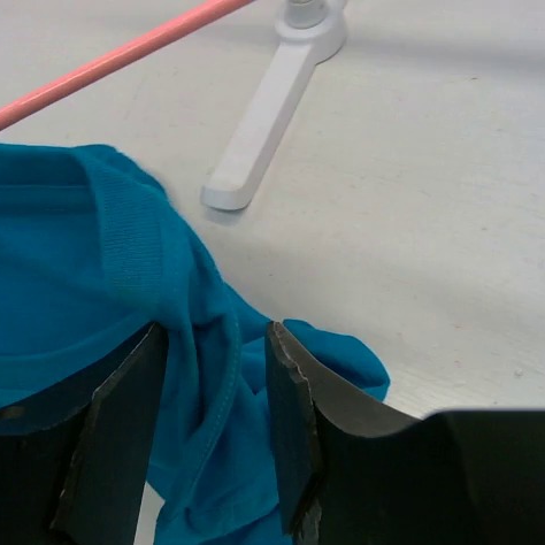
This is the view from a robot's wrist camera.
Tell me the along-axis distance from the gripper's tips to the cloth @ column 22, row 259. No need to be exact.
3 cm.
Do you need to move left to be aligned with the cloth? Answer yes or no.
Yes.
